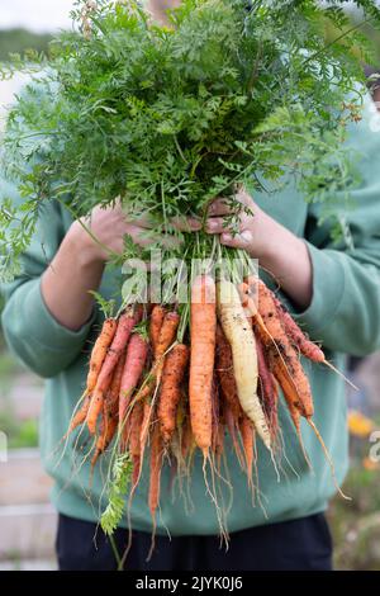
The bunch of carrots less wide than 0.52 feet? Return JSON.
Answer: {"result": false}
